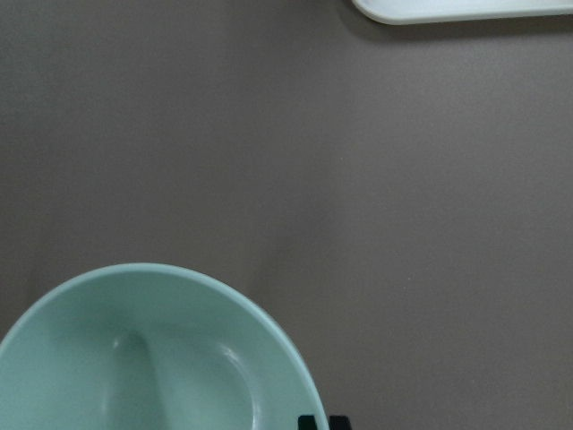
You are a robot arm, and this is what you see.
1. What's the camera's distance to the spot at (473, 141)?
Somewhere near 0.252 m.
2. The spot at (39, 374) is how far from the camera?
Around 0.168 m.
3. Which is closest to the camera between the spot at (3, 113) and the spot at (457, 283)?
The spot at (457, 283) is closer.
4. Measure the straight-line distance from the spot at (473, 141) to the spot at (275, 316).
About 0.160 m.
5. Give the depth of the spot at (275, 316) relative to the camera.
I'd say 0.247 m.
